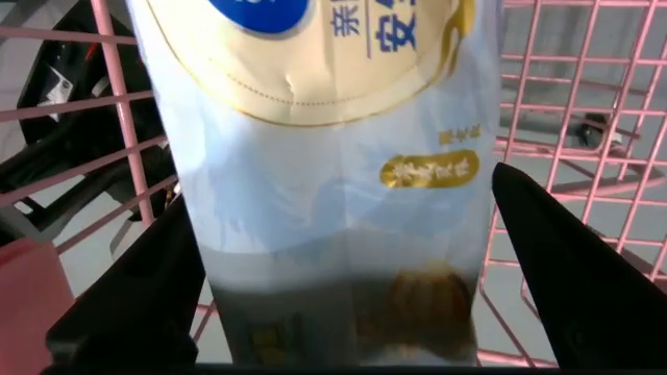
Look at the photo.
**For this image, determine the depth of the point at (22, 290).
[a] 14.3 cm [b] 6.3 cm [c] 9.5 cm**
[c] 9.5 cm

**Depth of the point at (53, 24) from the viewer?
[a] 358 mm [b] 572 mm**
[b] 572 mm

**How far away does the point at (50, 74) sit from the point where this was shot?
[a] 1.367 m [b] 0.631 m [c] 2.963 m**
[b] 0.631 m

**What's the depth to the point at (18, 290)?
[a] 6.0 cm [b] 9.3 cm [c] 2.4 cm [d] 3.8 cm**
[b] 9.3 cm

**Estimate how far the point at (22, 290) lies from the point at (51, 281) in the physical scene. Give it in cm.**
0.8 cm.

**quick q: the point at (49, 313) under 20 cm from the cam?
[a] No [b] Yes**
[b] Yes

